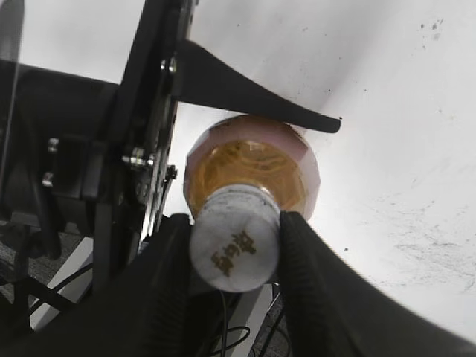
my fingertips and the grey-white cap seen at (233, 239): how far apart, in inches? 0.4 inches.
